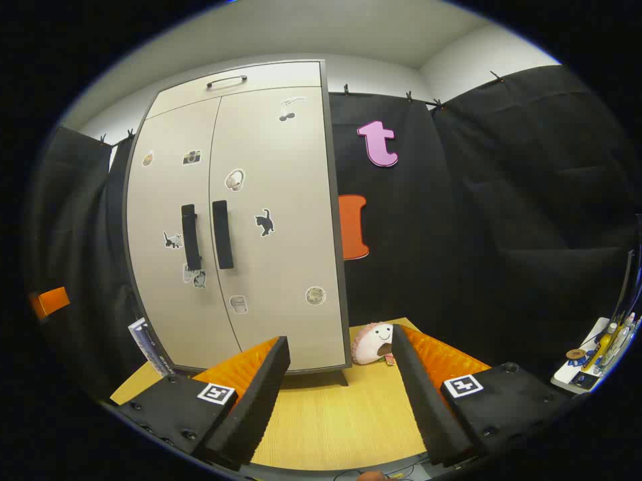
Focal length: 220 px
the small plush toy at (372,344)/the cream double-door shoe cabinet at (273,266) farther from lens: The small plush toy.
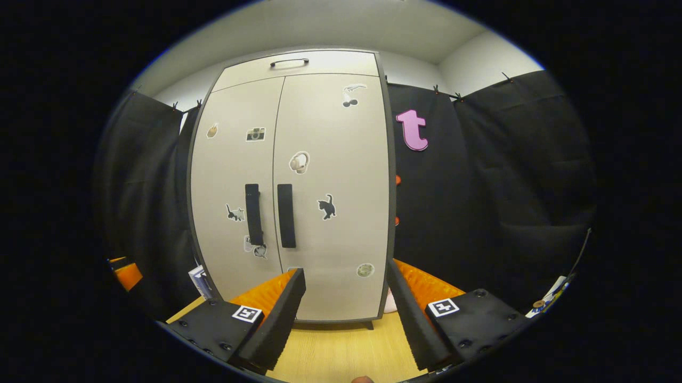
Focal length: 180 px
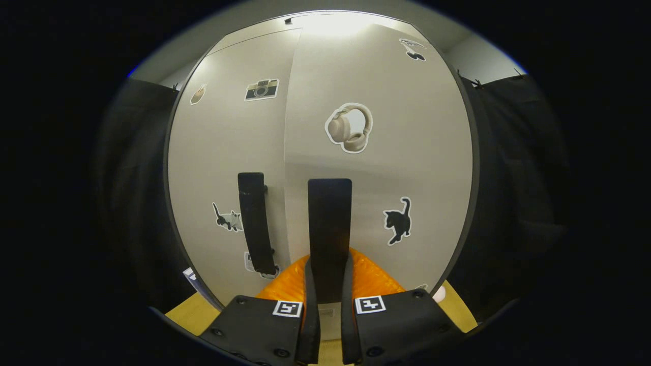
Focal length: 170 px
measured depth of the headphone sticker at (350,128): 0.149 meters.
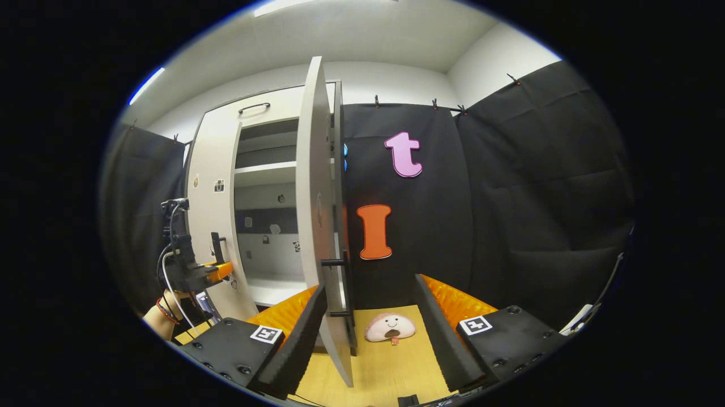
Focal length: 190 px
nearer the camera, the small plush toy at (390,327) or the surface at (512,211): The small plush toy at (390,327).
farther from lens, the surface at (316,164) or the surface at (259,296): The surface at (259,296).
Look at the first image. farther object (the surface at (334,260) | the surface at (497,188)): The surface at (497,188).
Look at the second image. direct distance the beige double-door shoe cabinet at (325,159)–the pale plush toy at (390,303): 0.683 meters.
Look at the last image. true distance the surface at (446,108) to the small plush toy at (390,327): 1.160 meters.
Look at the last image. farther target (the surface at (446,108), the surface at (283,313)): The surface at (446,108).
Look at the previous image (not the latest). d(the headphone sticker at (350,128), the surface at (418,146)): 0.080 meters.
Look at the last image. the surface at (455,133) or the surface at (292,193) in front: The surface at (292,193).
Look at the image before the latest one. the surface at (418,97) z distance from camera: 0.143 meters.
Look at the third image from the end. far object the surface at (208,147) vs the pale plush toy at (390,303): The pale plush toy at (390,303).
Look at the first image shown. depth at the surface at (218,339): 0.454 meters.
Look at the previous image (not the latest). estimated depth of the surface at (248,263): 0.213 meters.
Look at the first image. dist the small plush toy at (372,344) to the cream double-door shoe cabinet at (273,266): 0.480 meters.
